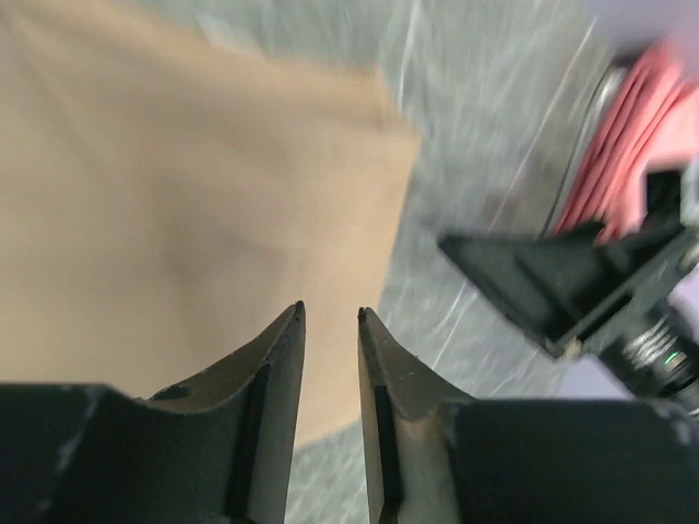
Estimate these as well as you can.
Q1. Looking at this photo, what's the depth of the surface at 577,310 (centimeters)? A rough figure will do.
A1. ~24 centimeters

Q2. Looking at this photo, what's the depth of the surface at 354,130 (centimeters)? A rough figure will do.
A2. ~26 centimeters

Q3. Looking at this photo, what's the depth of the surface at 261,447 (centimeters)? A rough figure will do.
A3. ~8 centimeters

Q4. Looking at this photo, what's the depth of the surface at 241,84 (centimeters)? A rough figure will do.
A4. ~20 centimeters

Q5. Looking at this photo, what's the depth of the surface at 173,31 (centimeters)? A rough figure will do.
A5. ~18 centimeters

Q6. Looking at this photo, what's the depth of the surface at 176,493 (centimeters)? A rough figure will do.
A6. ~5 centimeters

